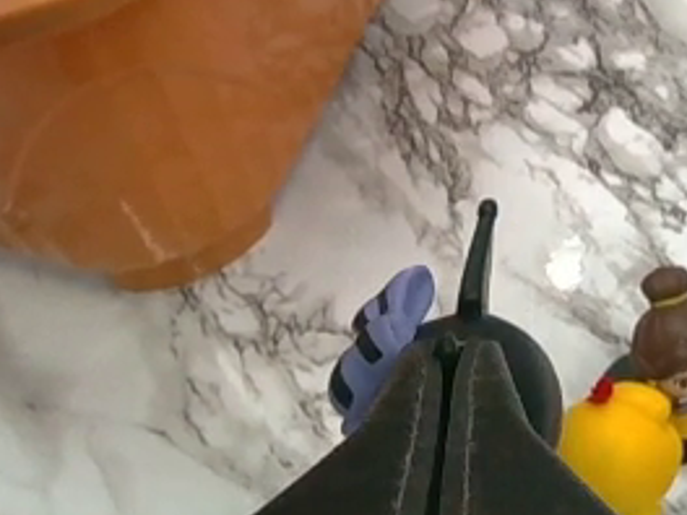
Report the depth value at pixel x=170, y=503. approximately 0.374 m
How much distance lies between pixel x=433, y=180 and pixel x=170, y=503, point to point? approximately 0.164 m
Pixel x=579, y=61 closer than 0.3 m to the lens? no
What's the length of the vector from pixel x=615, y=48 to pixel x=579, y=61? approximately 0.018 m
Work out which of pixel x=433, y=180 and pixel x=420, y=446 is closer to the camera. pixel x=420, y=446
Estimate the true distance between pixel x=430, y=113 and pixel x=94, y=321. approximately 0.165 m
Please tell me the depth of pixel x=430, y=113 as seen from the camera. approximately 0.453 m
